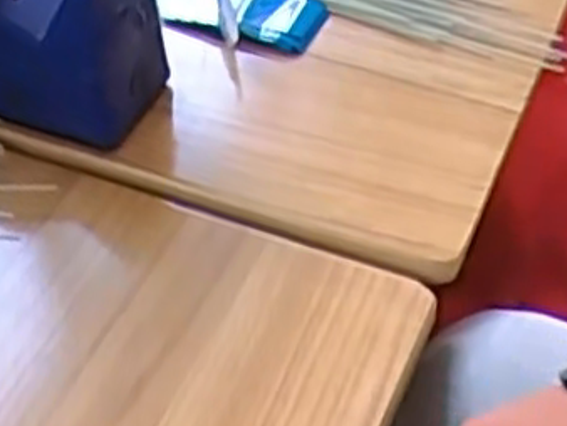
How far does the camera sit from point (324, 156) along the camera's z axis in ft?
1.859

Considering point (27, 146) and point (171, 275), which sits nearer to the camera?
point (171, 275)

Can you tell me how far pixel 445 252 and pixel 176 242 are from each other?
0.129 meters

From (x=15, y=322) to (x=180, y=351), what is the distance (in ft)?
0.255

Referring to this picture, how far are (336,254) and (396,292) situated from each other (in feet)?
0.121

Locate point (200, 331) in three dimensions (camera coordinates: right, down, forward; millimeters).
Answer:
(-38, 55, 507)

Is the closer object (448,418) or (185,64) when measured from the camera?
(448,418)

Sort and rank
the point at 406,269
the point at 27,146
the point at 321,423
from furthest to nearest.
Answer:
the point at 27,146
the point at 406,269
the point at 321,423

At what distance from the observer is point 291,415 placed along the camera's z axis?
0.473 meters

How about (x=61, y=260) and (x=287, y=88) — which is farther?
(x=287, y=88)

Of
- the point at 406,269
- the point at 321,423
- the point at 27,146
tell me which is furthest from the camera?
the point at 27,146

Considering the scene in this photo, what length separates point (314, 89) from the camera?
0.602 meters

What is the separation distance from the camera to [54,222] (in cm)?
53.5

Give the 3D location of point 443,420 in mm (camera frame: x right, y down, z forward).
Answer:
(70, 91, 491)

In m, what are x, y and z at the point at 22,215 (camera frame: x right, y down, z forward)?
(-0.130, 0.001, 0.542)

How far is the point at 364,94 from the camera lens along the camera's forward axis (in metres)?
0.600

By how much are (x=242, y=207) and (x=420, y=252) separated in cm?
9.1

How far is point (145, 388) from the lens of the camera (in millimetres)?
485

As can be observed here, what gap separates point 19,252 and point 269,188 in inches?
5.03

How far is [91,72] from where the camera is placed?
0.545 meters

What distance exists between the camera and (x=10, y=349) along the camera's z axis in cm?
49.2

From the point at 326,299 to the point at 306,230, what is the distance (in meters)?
0.041

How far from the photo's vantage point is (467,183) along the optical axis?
55.3 cm
